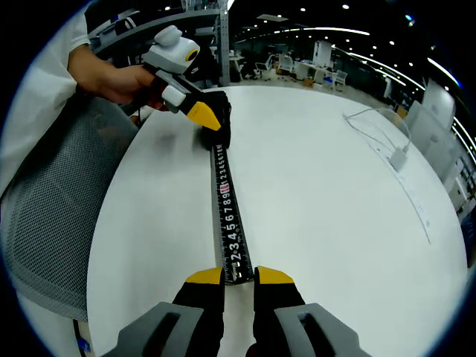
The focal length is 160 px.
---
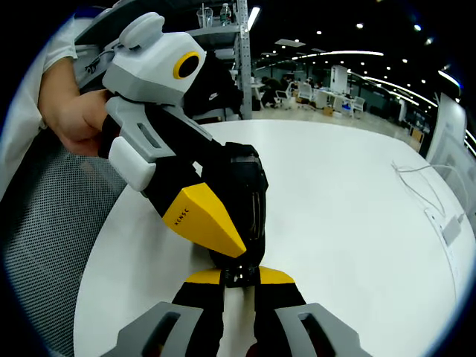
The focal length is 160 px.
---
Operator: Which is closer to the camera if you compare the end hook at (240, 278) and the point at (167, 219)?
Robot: point at (167, 219)
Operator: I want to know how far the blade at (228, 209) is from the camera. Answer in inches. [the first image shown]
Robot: 6.1
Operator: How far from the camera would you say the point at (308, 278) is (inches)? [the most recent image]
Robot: 4.5
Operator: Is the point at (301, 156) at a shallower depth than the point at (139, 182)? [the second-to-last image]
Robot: Nope.
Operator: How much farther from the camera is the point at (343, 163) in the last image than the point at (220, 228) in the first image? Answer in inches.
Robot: 4.8
